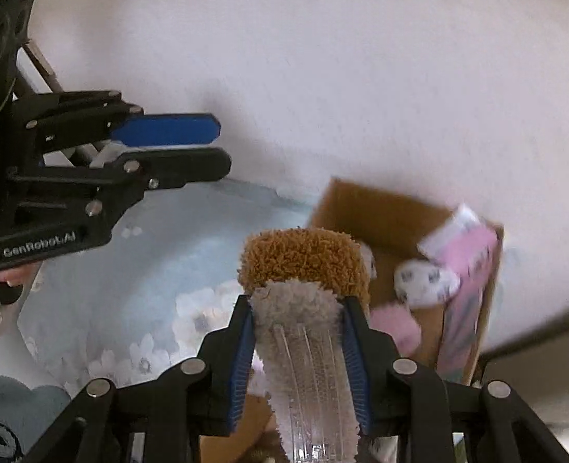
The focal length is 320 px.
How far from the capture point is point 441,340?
276mm

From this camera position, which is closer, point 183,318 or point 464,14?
point 464,14

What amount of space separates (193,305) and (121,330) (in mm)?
108

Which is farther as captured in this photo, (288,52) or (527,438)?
(288,52)

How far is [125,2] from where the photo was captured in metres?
0.230

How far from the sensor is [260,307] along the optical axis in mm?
127

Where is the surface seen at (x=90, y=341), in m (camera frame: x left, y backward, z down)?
(0.258, -0.353, 0.146)

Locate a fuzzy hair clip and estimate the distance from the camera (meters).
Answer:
[304, 338], 0.121 meters

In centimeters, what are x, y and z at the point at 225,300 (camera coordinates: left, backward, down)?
(6.6, -34.9, 7.7)

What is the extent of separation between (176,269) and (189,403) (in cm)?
33.3

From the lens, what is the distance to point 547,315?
399mm

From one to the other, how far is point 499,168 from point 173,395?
0.984 feet

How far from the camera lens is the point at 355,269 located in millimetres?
134

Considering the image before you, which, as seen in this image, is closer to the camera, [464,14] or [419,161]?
[464,14]

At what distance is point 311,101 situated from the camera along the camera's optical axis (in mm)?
279

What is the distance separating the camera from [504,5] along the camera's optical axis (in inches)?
5.03

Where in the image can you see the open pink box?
[473, 307]

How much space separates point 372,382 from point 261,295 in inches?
2.50

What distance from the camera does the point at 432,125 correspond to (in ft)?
0.798
